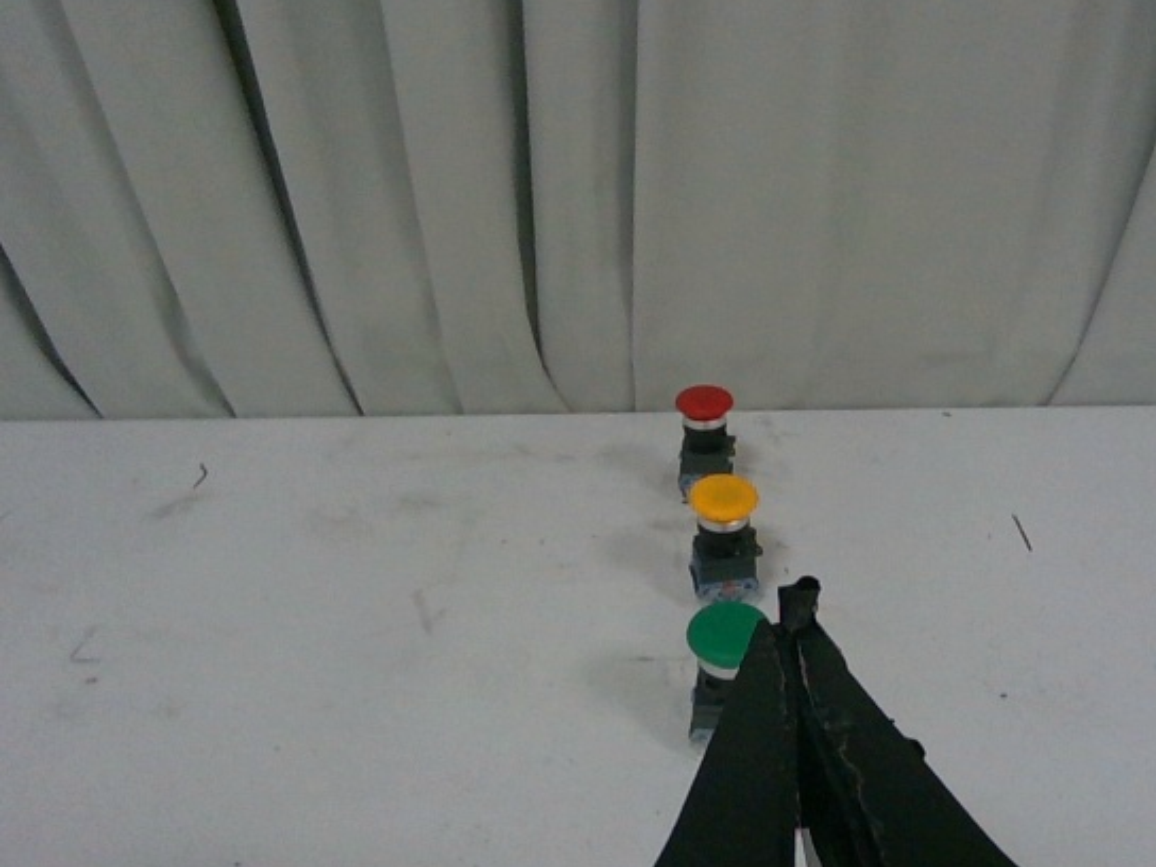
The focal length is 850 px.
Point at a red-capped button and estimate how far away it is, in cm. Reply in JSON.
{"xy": [702, 402], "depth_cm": 55.3}
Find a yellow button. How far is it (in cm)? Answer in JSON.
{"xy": [719, 498], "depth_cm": 45.9}
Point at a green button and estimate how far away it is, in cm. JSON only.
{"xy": [719, 632], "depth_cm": 37.1}
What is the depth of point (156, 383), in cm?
67.7
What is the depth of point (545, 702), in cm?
44.0
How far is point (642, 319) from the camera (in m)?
0.628
